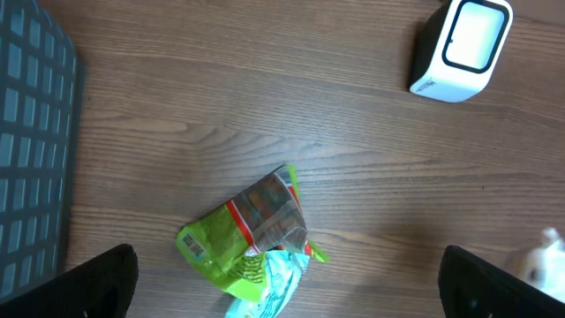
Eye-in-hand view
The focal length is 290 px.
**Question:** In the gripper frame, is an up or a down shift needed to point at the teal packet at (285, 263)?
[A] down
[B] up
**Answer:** A

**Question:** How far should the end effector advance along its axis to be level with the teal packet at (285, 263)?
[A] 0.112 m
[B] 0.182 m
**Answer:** B

